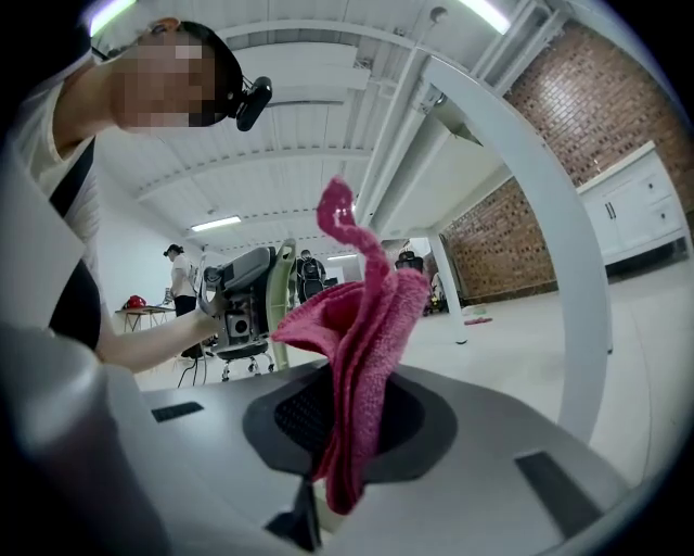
The scene depth at the point at x=433, y=283 is 2.5 m.
In this image, the depth of the point at x=452, y=253 is roughly 2.7 m.
The real-world distance between the point at x=452, y=253 and the point at x=362, y=149 is approximately 2.4 m.
